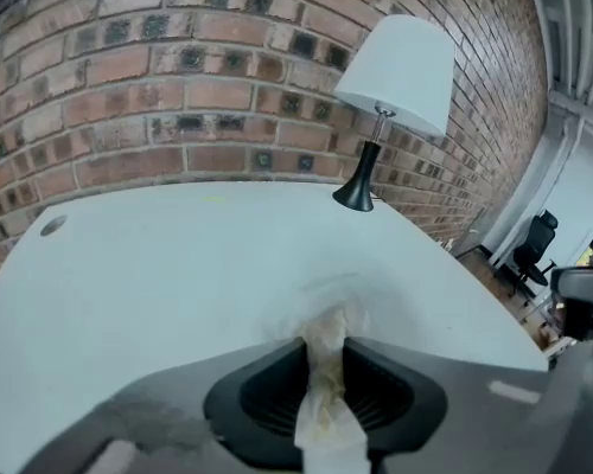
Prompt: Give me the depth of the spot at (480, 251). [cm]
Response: 191.1 centimeters.

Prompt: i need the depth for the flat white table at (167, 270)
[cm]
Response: 16.5 centimeters.

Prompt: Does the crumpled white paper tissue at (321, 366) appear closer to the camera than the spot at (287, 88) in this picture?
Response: Yes.

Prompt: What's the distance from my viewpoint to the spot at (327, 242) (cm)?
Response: 24.9 centimeters.

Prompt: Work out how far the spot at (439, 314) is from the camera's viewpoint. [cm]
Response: 16.7 centimeters.

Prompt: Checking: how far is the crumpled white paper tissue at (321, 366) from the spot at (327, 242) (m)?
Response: 0.177 meters.

